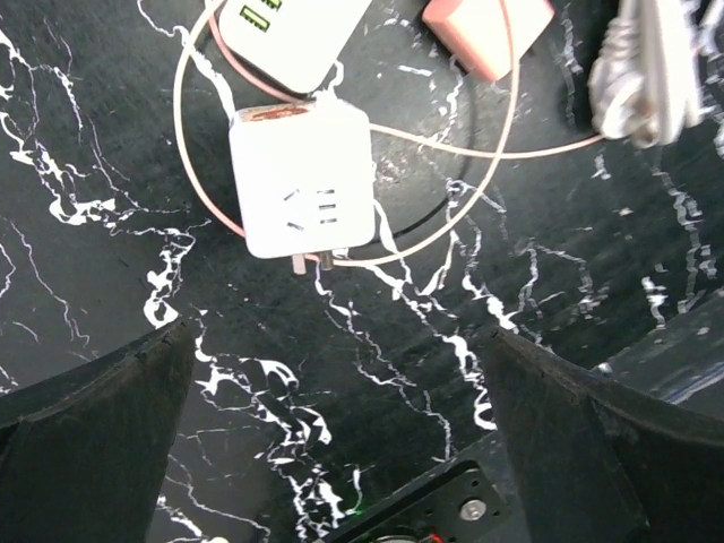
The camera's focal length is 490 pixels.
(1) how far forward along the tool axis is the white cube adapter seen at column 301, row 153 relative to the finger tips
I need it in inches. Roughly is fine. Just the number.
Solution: 3
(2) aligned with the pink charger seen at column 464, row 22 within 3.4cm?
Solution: no
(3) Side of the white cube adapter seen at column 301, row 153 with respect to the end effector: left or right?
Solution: left
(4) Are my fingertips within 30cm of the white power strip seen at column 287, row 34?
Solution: yes
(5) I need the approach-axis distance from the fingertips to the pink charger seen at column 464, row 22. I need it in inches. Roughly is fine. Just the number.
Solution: 6
